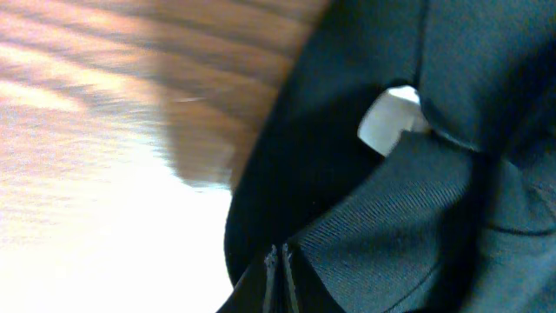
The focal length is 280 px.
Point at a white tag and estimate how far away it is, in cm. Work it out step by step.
Pixel: (394, 116)
Edge pixels: (360, 138), (419, 103)
Size in pixels = sqrt((419 - 360)**2 + (138 - 103)**2) = 69 px
True size ~ 2.9 cm
Distance = focal length * true size / size in pixels = 280 * 2.9 / 69 = 11.8 cm
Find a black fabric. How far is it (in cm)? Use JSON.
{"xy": [415, 230], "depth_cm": 12.9}
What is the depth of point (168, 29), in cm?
10.0
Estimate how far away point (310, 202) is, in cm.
12.3
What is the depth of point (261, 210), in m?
0.122
